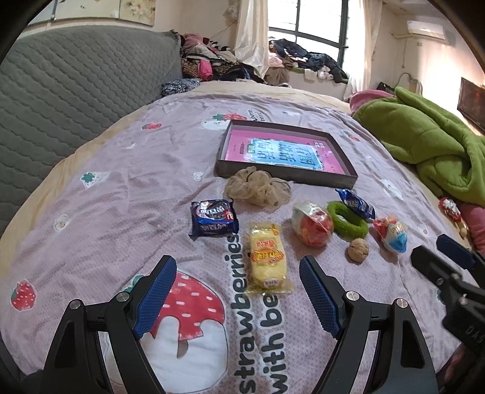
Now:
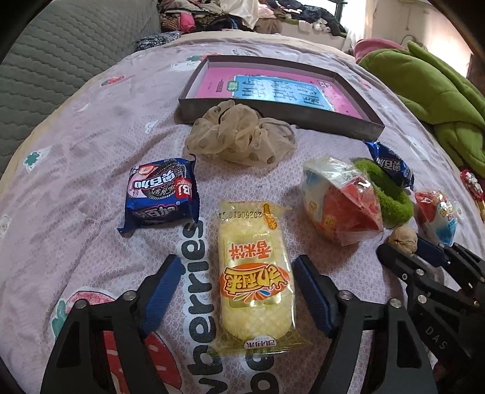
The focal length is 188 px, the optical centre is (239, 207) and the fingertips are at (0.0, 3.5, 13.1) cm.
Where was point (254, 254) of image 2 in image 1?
[267, 245]
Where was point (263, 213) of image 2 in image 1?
[271, 228]
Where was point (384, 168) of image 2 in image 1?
[349, 206]
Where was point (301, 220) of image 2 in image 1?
[291, 235]
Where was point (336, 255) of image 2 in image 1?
[311, 252]
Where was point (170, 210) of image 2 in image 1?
[223, 226]
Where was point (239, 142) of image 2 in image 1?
[259, 193]
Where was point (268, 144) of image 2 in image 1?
[274, 194]
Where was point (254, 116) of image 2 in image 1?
[267, 178]
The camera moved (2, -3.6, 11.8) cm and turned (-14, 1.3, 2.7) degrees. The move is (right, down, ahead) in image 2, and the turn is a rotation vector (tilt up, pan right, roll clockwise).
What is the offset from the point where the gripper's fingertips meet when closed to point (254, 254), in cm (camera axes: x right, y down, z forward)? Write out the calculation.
In image 1: (267, 245)
Lens distortion: small
Corrected for the turn = (267, 245) rotated by (14, -1.3, -2.7) degrees = (263, 197)
Parallax in y = 197 - 254 = -57 px
Pixels from centre = 197 - 207 = -10 px
Depth = (focal length × move down - pixels from centre × move ahead) / parallax = (188 × (-3.6) - (-10) × 11.8) / (-57) = (-676.8 - (-118)) / (-57) = -558.8 / (-57) = 9.8 cm
Right of the camera = (x - centre x) × depth / focal length = (254 - 239) × 9.8 / 188 = 0.8 cm
Down from the camera = (y - centre y) × depth / focal length = (254 - 207) × 9.8 / 188 = 2.5 cm
From the fingertips = (right, down, depth) - fingertips = (0.8, 2.5, 9.8) - (0.0, 3.5, 13.1) = (0.8, -1.0, -3.3) cm
Between the fingers? maybe
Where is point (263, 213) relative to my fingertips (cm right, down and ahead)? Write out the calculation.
In image 1: (271, 228)
Lens distortion: small
Corrected for the turn = (271, 228) rotated by (14, -1.3, -2.7) degrees = (267, 180)
Parallax in y = 180 - 213 = -33 px
Pixels from centre = 180 - 207 = -27 px
Depth = (focal length × move down - pixels from centre × move ahead) / parallax = (188 × (-3.6) - (-27) × 11.8) / (-33) = (-676.8 - (-318.6)) / (-33) = -358.2 / (-33) = 10.9 cm
Right of the camera = (x - centre x) × depth / focal length = (263 - 239) × 10.9 / 188 = 1.4 cm
Down from the camera = (y - centre y) × depth / focal length = (213 - 207) × 10.9 / 188 = 0.3 cm
From the fingertips = (right, down, depth) - fingertips = (1.4, 0.3, 10.9) - (0.0, 3.5, 13.1) = (1.4, -3.2, -2.2) cm
Between the fingers? no
